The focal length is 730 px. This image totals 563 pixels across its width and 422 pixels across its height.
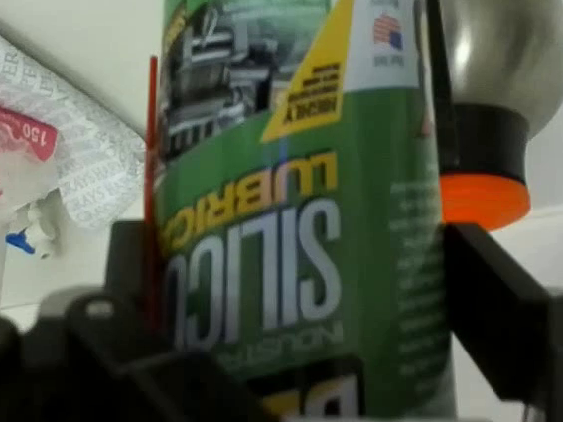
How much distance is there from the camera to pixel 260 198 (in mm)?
139

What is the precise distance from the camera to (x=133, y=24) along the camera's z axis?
1.791 feet

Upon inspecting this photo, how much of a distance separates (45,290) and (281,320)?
0.70 meters

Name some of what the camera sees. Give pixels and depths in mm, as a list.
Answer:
- can (280, 116): 144 mm

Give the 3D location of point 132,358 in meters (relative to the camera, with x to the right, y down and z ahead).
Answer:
(-0.022, 0.021, 0.104)

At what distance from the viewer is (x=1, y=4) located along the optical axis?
20.08 inches

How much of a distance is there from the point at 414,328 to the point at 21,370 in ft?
0.23

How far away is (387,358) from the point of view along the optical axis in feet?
0.44

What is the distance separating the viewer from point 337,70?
148 millimetres

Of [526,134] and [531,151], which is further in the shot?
[531,151]

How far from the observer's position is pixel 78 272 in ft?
2.47

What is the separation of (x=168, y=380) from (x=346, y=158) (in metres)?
0.06

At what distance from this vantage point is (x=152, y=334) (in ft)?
0.37

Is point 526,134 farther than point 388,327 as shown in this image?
Yes

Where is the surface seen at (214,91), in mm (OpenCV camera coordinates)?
(-14, -25, 149)

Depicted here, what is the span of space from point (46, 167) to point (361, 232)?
1.733 ft

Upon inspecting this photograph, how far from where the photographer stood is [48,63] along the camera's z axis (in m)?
0.59

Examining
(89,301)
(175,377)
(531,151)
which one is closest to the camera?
(175,377)
